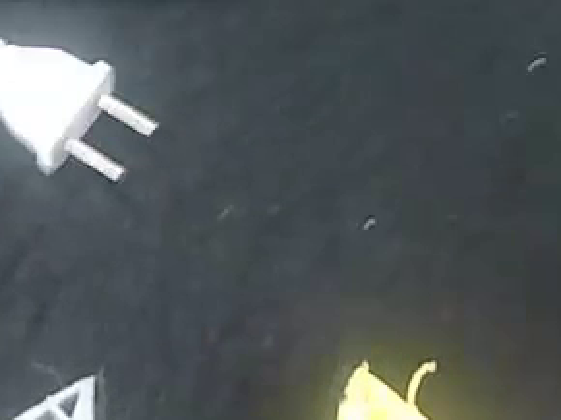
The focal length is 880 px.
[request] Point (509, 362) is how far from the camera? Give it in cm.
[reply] Somewhere near 20.8 centimeters.
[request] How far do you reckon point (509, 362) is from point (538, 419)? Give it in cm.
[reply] Straight line: 1.4 centimeters.
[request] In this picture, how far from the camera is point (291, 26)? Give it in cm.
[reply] Estimated at 24.1 centimeters.
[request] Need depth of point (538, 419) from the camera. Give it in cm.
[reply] Looks like 20.3 centimeters.
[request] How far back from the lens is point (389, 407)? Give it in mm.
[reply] I'd estimate 122 millimeters.
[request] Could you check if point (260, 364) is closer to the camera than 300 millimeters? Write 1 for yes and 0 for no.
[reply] 1
